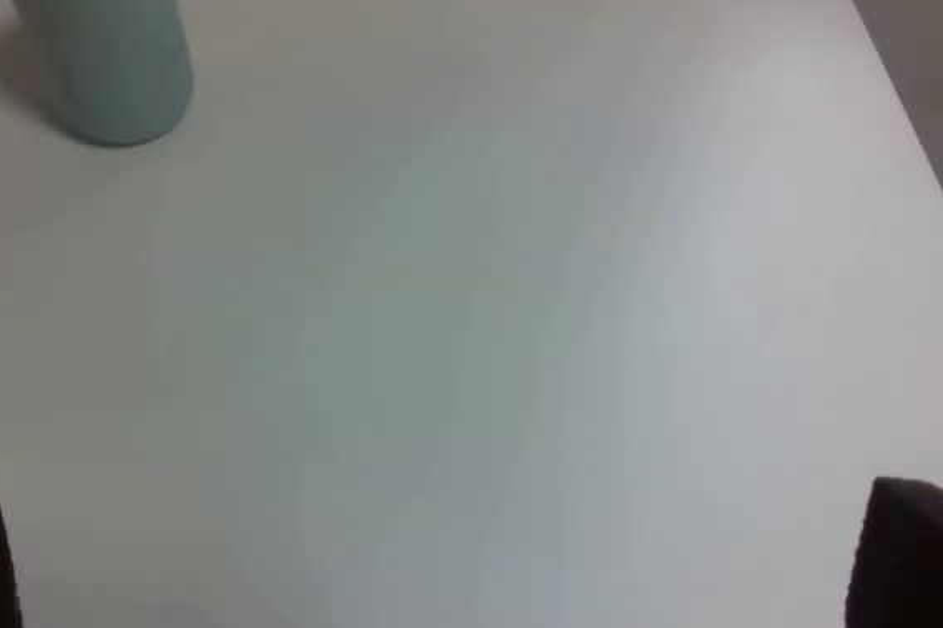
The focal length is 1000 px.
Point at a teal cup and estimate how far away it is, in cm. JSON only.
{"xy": [98, 32], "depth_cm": 40.5}
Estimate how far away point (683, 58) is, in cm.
50.8
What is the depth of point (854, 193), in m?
0.450
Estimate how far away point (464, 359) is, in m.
0.396
